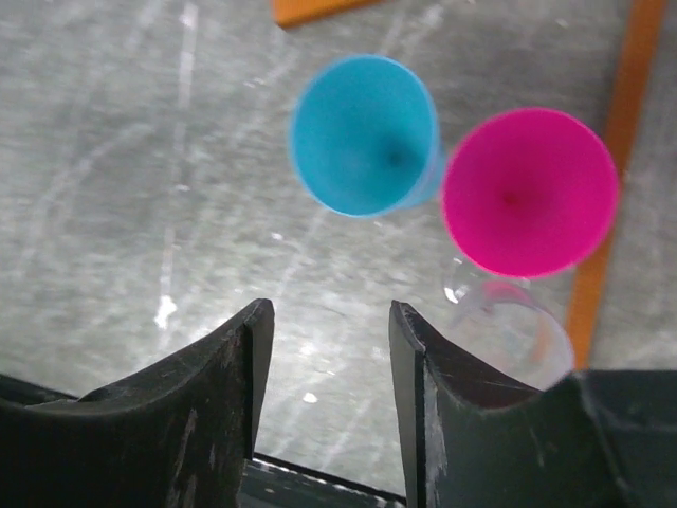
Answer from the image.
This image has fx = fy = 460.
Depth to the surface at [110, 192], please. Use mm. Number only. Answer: 487
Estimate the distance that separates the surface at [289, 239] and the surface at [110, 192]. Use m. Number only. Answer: 0.207
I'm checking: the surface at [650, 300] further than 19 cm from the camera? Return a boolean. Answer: true
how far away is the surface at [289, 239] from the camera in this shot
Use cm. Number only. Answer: 43.8
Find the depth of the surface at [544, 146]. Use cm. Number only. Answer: 24.4
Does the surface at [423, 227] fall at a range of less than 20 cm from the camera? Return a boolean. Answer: false
